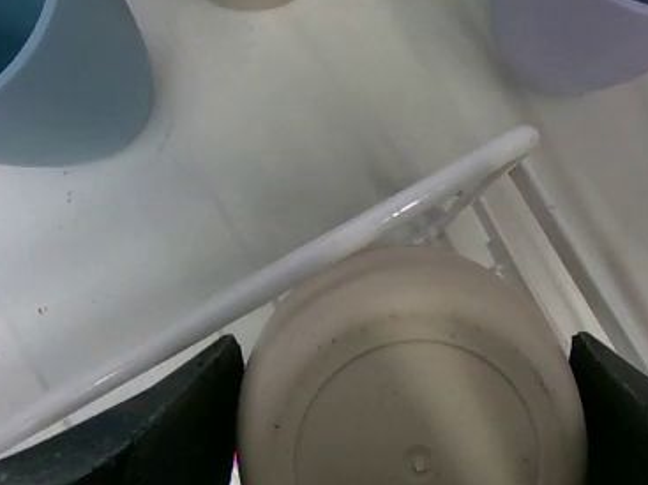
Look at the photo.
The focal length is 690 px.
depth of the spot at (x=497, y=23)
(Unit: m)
about 0.229 m
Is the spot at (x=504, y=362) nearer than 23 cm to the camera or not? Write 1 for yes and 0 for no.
1
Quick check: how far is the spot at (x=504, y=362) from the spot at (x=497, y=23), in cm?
about 16.2 cm
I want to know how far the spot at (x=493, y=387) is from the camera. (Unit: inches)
about 3.9 in
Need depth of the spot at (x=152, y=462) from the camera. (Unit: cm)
about 9.9 cm
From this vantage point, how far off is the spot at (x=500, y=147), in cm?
about 11.5 cm
